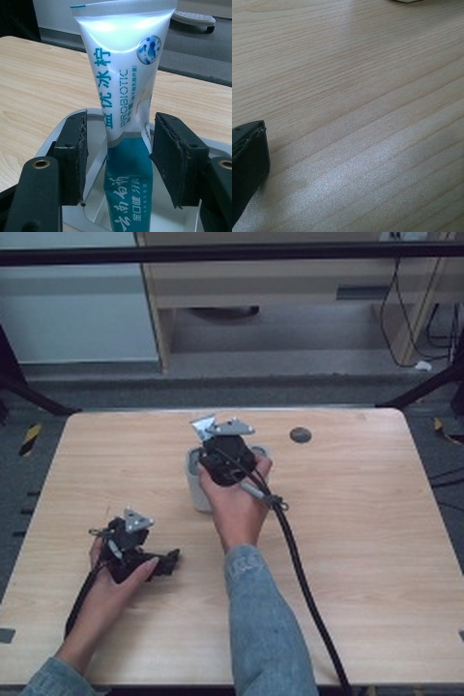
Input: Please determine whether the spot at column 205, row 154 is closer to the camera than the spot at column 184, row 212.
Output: Yes
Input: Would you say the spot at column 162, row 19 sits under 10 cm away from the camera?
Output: Yes
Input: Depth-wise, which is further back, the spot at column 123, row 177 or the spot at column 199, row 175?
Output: spot at column 123, row 177
